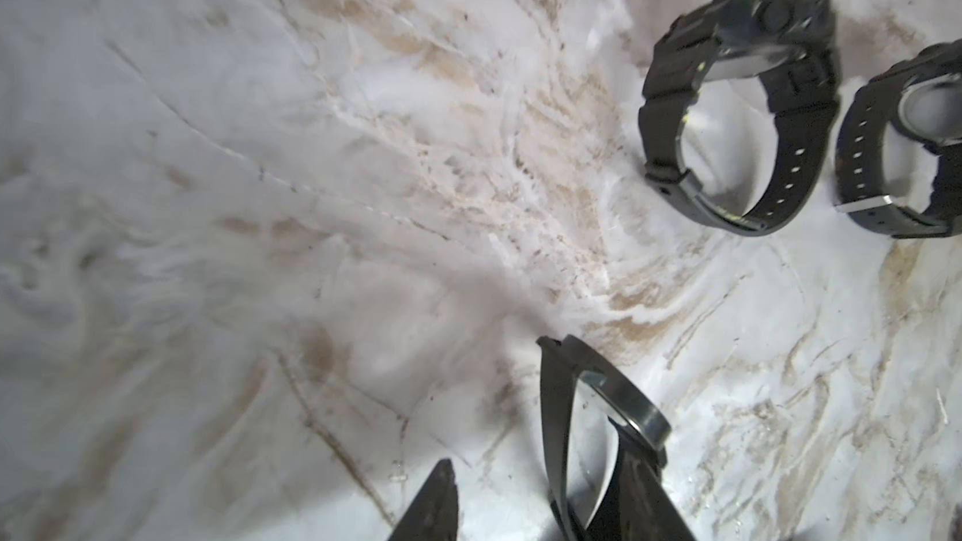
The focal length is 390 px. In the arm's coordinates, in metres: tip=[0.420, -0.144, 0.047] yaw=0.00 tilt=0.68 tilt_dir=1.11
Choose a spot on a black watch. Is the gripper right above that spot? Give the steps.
Black watch: at (764, 33)
Where the gripper would land: (499, 437)
Error right in the picture: about 0.065 m
Error up in the picture: about 0.112 m
Picture right, in the arm's axes = (cos(yaw), sin(yaw)) = (cos(0.00), sin(0.00)) = (1.000, 0.000)
Picture up, in the arm's axes = (-sin(yaw), cos(yaw)) = (0.000, 1.000)
Move = error right * picture right + error up * picture up = 0.065 * (1.000, 0.000) + 0.112 * (0.000, 1.000) = (0.065, 0.112) m
Target = tip + move = (0.420, -0.144) + (0.065, 0.112) = (0.485, -0.032) m
Distance to move = sqrt(0.065^2 + 0.112^2) = 0.129 m
Lined up (within 0.02 m)? 0.129 >= 0.02, so no
